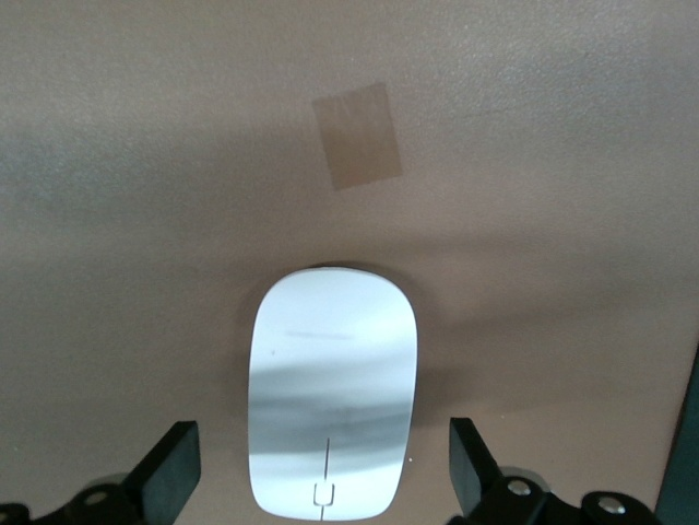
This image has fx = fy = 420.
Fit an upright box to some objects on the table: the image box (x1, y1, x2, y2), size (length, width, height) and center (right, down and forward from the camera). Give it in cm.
white computer mouse: [248, 267, 417, 521]; [10.1, 5.9, 1.6]; [-0.7, 5.2, 16.2] cm

